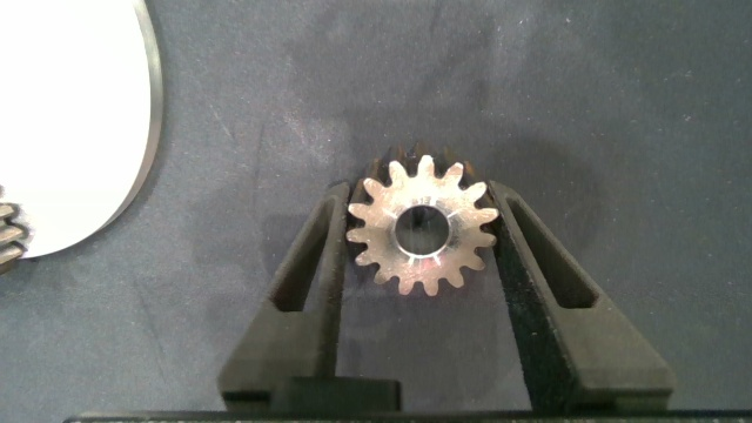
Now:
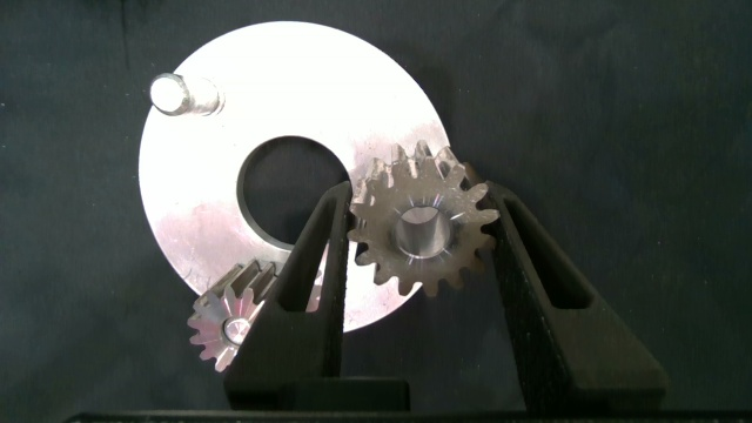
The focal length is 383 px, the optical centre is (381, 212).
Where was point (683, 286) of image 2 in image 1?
[536, 28]
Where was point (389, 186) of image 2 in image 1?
moved
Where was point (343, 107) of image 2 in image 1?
out of view
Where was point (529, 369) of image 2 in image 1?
on the gripper
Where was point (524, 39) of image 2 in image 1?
out of view
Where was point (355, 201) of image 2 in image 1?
moved
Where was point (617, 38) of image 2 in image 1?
out of view
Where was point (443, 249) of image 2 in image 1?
moved
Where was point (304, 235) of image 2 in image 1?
on the gripper
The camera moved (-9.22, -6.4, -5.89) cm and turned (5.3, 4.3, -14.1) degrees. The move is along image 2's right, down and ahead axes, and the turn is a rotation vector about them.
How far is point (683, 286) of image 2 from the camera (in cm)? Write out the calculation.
Same point in image 1: (536, 28)
Lens distortion: small
Without the rotation = (536, 28) rotated by (-5.3, -4.3, 14.1) degrees = (532, 111)
Parallax in y = 111 - 286 = -175 px
Pixels from centre = 111 - 212 = -101 px
Depth = (focal length * move down - pixels from centre * move ahead) / parallax = (383 * (-6.4) - (-101) * (-5.89)) / (-175) = (-2451.2 - 594.89) / (-175) = -3046.09 / (-175) = 17.4 cm
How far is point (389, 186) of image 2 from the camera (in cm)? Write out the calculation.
Same point in image 1: it moved, so can't triangulate
Depth ≈ 9.9 cm
